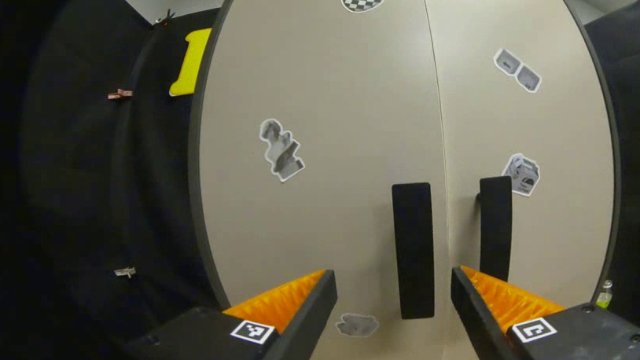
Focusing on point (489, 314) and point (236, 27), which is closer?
point (489, 314)

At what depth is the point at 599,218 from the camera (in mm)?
164

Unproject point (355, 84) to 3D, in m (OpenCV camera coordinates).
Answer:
(0.033, -0.111, 0.239)

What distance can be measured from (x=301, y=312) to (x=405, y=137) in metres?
0.192

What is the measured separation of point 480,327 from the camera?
0.076 meters

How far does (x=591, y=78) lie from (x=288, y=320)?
0.438 m

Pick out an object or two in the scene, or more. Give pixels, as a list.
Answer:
- shoe cabinet (329,182)

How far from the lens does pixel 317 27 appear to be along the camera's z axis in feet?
0.826

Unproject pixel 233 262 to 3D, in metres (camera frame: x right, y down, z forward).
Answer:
(-0.109, 0.111, 0.277)

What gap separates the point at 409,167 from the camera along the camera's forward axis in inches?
8.84

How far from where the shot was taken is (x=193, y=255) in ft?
2.596

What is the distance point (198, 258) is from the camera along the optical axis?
2.615 feet

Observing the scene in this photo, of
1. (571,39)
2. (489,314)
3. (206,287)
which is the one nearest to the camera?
(489,314)

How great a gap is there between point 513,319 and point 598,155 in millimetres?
295

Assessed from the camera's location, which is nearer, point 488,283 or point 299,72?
point 488,283

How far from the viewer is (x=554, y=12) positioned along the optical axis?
0.164 meters

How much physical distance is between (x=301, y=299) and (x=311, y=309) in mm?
11

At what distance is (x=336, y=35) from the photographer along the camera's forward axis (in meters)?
0.245
